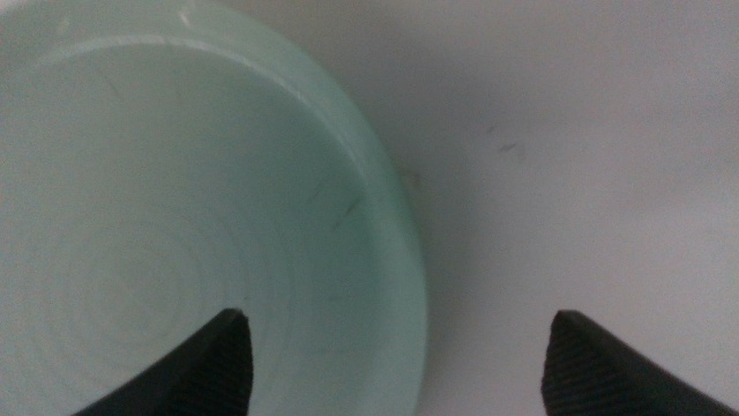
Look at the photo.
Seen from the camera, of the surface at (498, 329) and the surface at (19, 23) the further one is the surface at (19, 23).
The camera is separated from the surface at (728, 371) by 141 mm.
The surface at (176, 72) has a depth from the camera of 166 mm.
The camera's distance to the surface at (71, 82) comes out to 170 mm.
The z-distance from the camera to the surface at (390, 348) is 152 mm.
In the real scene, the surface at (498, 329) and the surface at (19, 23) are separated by 182 mm, point to point.
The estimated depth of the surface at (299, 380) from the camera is 154 mm.
